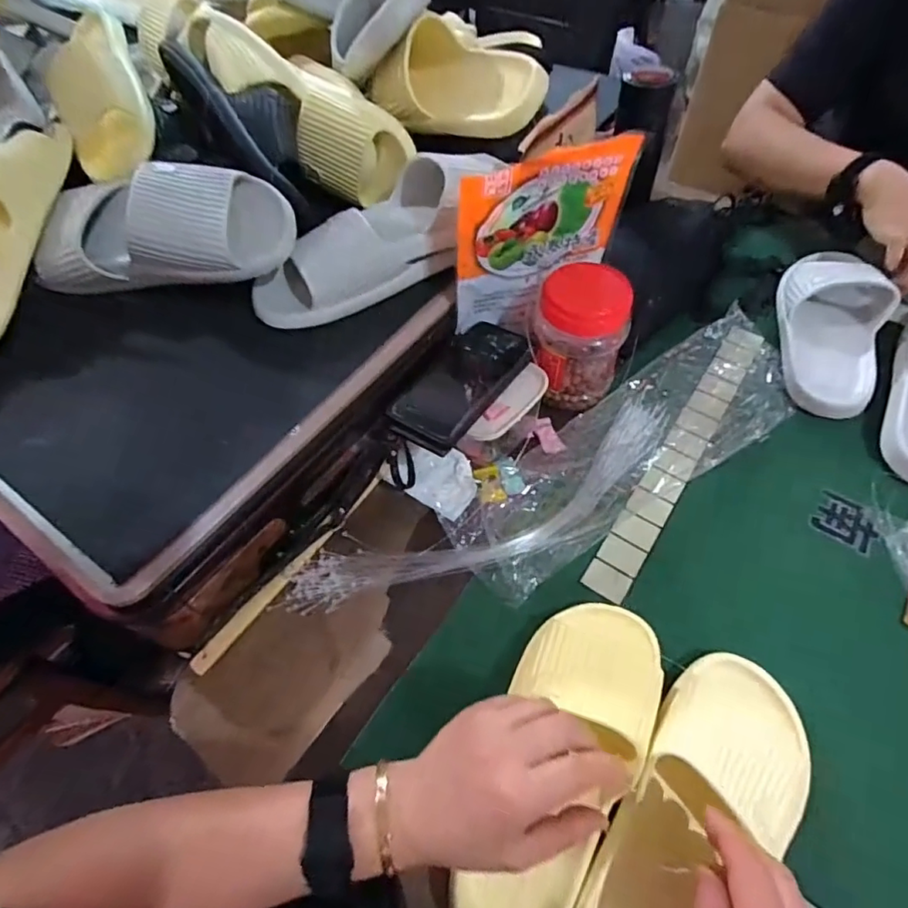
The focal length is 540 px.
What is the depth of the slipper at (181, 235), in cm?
52.5
